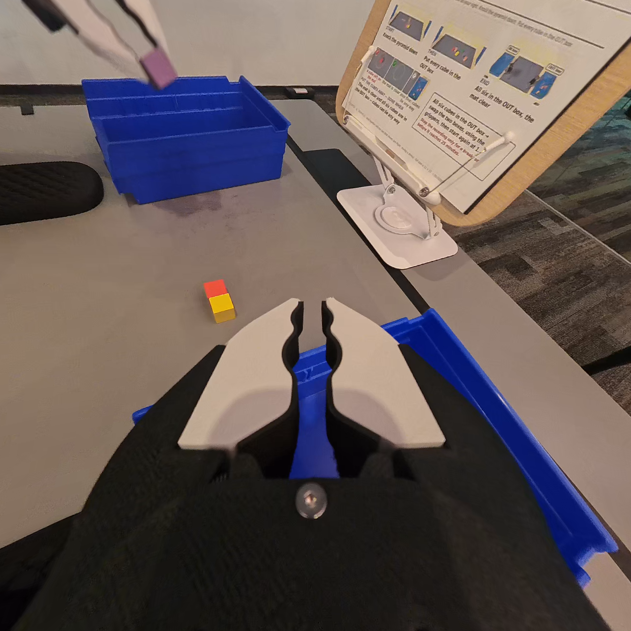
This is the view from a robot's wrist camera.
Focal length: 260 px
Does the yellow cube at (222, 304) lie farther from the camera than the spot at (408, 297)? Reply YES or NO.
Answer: NO.
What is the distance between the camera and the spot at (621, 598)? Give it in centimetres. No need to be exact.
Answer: 25
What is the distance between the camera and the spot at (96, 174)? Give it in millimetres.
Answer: 447
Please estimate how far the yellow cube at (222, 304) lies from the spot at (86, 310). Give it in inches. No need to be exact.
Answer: 7
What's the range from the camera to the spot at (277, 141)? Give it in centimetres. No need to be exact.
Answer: 47
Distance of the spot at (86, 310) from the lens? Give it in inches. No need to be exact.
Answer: 13
